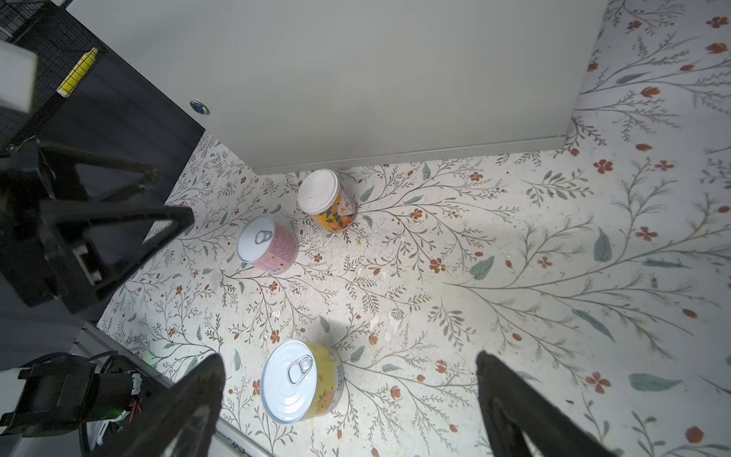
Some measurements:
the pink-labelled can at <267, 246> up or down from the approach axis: Down
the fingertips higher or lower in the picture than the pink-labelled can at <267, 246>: Lower
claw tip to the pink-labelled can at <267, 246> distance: 30.7 centimeters
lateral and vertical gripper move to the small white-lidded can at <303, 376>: Left 5.0 centimeters, down 17.2 centimeters
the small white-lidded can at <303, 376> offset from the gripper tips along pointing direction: 11.3 centimeters
